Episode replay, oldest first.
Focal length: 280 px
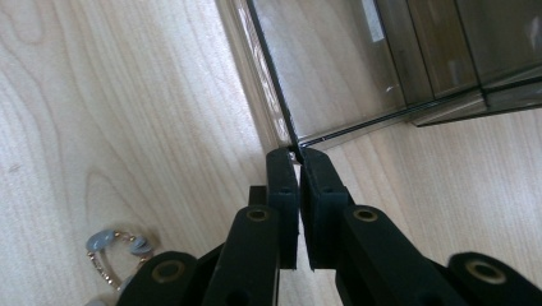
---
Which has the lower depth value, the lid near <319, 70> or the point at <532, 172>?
lid near <319, 70>
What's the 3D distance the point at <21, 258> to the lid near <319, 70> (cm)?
14.4
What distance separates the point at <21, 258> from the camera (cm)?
10.5
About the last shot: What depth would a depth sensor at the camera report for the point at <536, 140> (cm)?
15.2
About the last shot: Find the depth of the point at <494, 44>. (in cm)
9.0
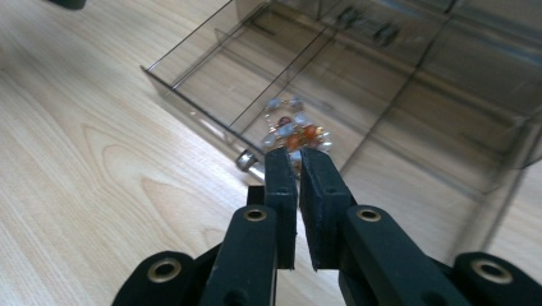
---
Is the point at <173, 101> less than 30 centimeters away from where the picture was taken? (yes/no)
Yes.
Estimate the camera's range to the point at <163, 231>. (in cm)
16.6
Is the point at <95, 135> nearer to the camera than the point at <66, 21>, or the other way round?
point at <95, 135>
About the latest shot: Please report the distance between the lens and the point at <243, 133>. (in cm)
19.5
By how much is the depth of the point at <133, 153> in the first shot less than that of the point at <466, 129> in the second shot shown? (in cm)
7.1
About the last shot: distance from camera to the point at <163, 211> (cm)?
17.2
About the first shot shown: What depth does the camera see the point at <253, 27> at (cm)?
12.3
